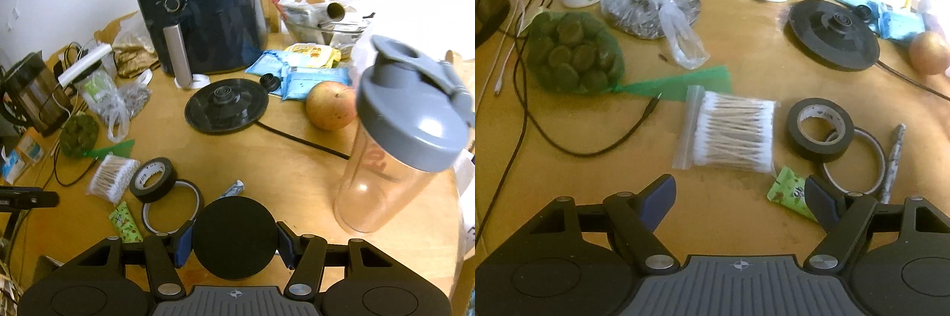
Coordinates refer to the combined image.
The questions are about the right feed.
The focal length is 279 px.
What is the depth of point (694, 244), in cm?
22.2
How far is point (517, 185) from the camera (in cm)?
21.0
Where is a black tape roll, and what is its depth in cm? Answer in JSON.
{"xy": [820, 129], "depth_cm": 30.2}
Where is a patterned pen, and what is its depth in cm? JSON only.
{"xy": [894, 159], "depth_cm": 28.5}
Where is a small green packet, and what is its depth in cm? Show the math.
Location: (792, 192)
Edges: (791, 210), (806, 178)
Span in the image = sqrt((806 - 791)^2 + (210 - 178)^2) = 35 px
Actual span ≈ 3.3 cm
Depth = focal length * actual span / span in the image = 279 * 3.3 / 35 = 26.3 cm
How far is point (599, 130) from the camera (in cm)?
25.9
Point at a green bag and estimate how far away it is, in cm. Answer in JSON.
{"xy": [574, 53], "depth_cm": 25.5}
